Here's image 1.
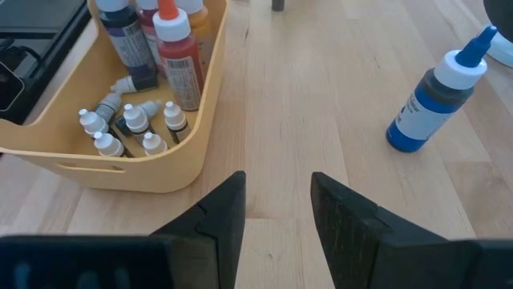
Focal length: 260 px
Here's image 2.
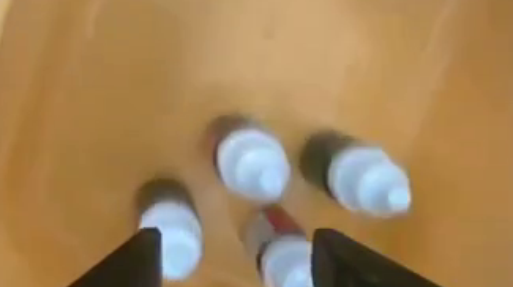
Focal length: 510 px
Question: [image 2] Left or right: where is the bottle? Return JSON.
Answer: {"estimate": "right"}

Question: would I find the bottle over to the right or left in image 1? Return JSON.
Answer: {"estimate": "right"}

